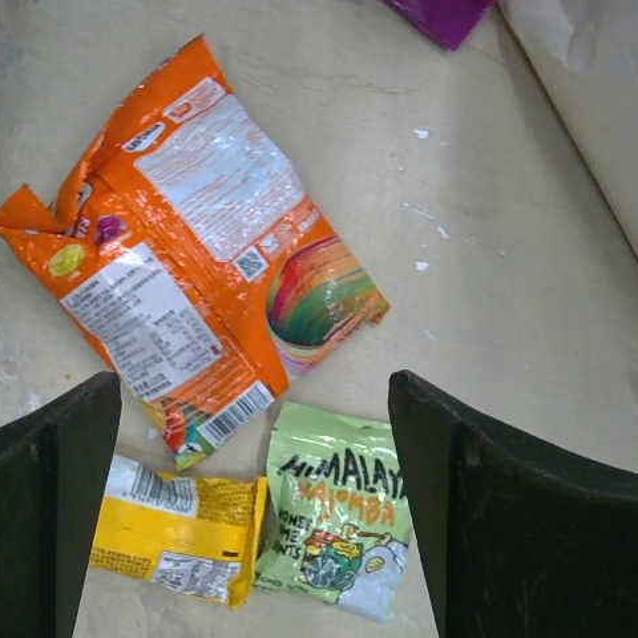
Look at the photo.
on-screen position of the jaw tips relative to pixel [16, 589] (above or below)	Above.
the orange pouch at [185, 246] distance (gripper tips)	9.1 centimeters.
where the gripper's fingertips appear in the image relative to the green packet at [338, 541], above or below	Above.
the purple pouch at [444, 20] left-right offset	Right 9.9 centimeters.
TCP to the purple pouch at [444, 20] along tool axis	21.1 centimeters.
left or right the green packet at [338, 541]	Right.
